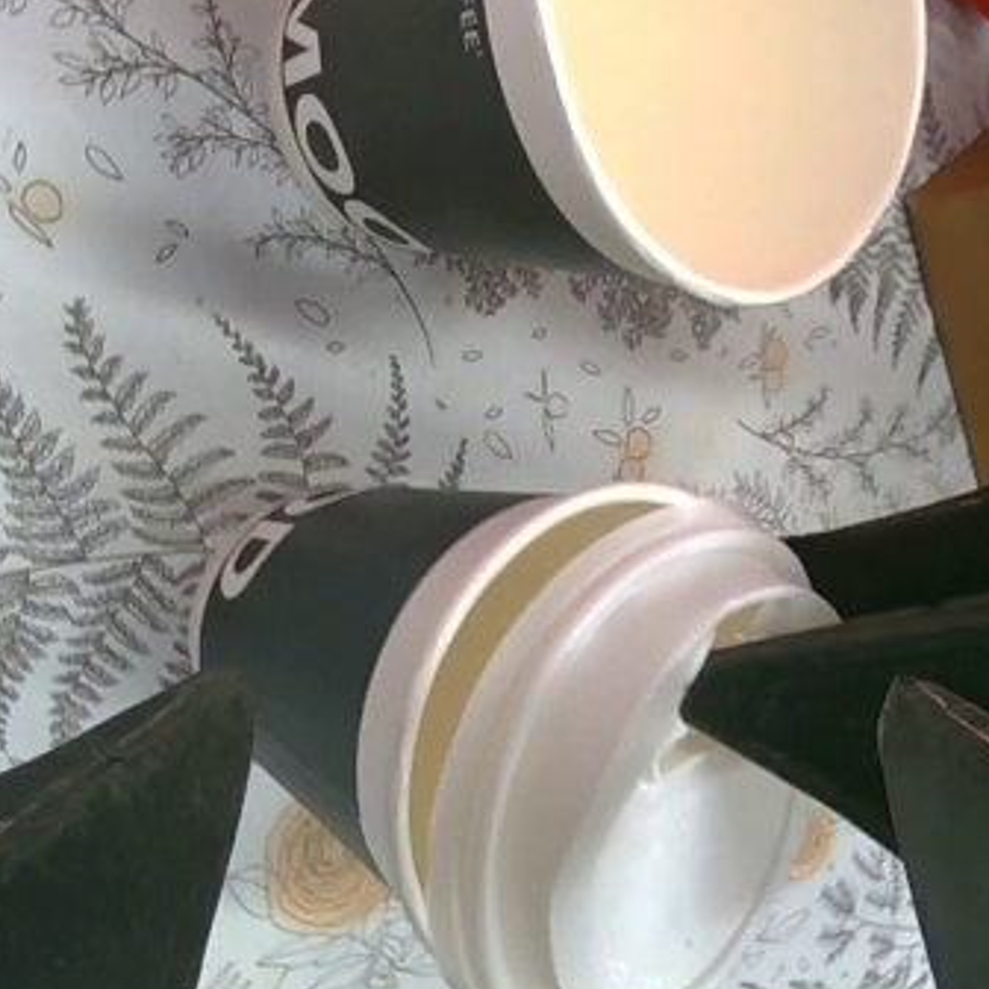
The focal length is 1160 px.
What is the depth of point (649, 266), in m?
0.17
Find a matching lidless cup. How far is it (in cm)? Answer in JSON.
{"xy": [690, 25], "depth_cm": 18.9}
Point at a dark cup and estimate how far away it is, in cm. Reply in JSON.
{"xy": [322, 628], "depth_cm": 19.3}
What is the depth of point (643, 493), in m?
0.18
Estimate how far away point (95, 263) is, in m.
0.22
